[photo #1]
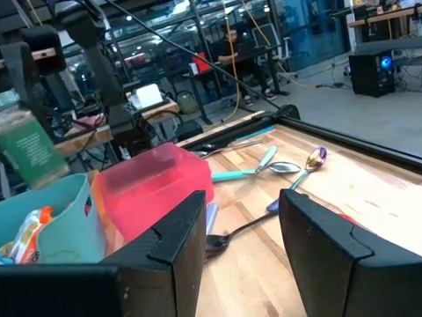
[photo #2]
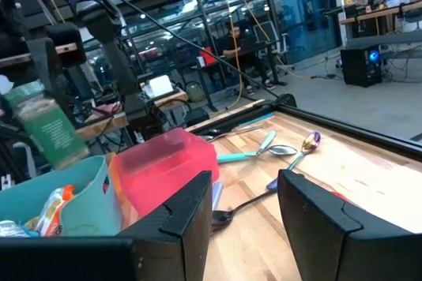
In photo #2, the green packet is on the left.
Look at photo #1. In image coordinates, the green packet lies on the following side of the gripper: left.
